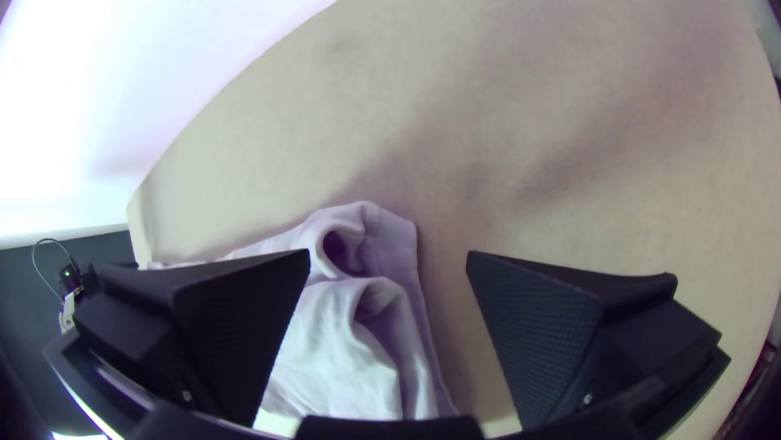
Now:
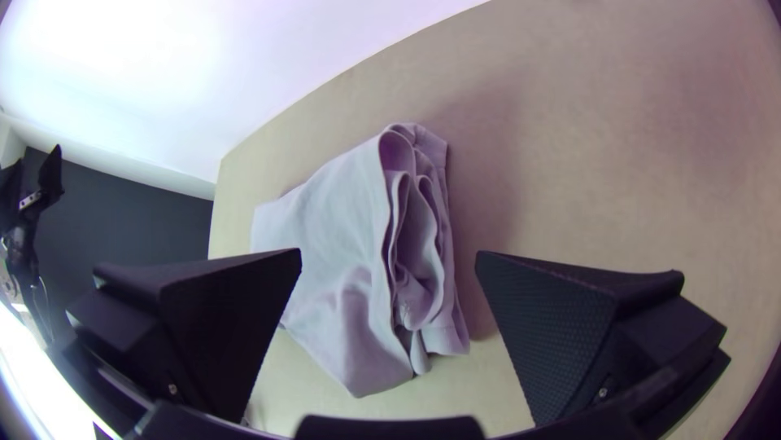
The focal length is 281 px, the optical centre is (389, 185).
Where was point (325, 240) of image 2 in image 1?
hidden
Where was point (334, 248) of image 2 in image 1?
hidden
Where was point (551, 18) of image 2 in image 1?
[300, 88]
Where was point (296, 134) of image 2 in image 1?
[159, 204]
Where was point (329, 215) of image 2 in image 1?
hidden
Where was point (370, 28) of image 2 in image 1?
[171, 107]
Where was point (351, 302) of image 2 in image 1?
hidden
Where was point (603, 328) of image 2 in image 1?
on the gripper
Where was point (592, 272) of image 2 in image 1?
on the gripper
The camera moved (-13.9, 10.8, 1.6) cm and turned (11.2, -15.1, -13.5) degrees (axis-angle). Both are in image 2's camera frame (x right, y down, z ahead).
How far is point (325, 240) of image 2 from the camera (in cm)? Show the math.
In image 1: hidden, so can't triangulate
Depth ~ 21.2 cm
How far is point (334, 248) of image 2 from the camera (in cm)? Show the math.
In image 1: hidden, so can't triangulate
Depth ~ 20.9 cm
